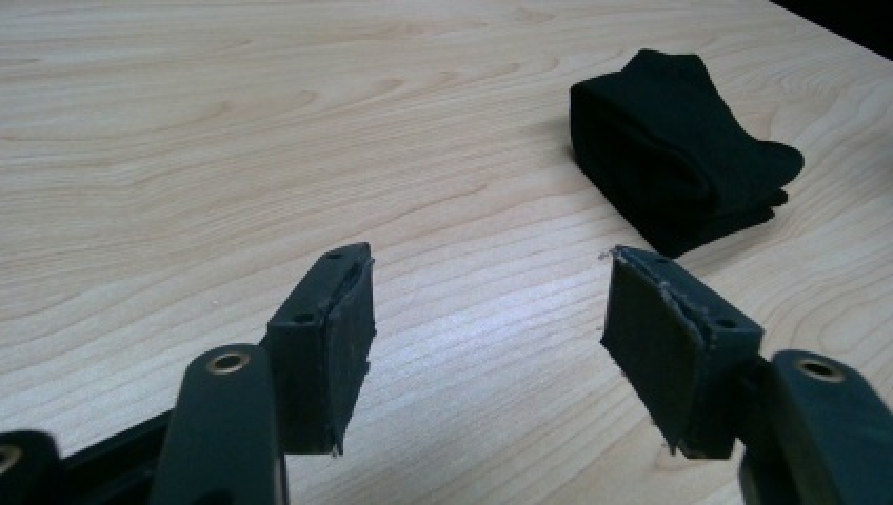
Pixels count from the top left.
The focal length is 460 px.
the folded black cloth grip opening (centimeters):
10
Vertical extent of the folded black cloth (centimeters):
4
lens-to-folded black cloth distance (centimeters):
19
